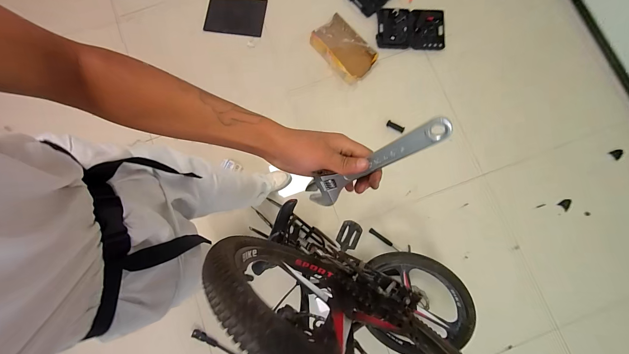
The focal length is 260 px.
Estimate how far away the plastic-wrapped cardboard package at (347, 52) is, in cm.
141.5
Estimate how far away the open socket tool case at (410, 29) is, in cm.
148.5
